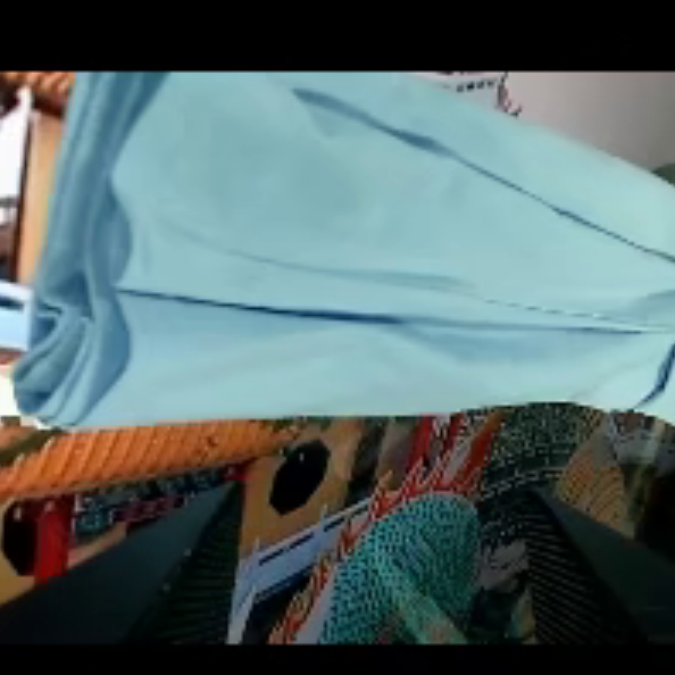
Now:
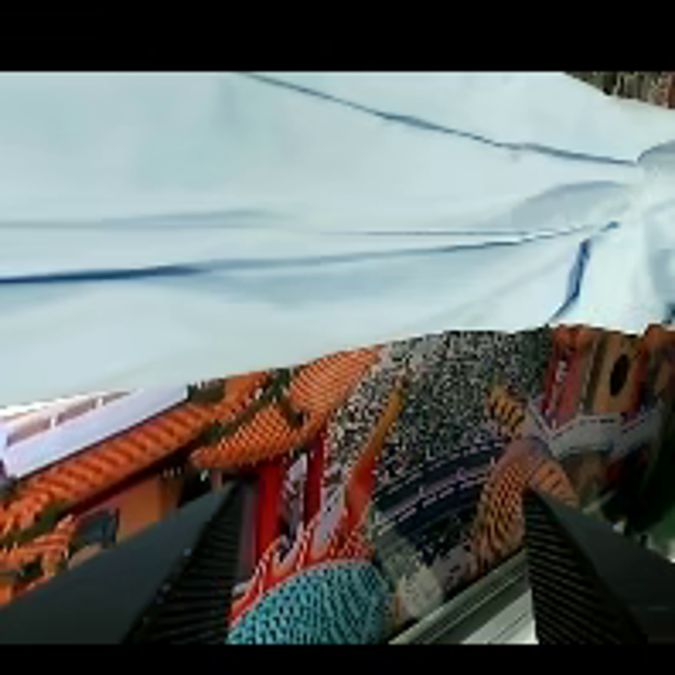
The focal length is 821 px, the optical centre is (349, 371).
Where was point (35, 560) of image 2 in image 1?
hidden
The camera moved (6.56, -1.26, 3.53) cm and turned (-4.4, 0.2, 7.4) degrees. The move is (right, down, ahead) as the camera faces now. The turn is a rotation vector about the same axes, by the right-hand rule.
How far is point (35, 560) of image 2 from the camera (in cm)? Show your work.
Same point in image 1: hidden, so can't triangulate
Depth by eye ≈ 28.6 cm
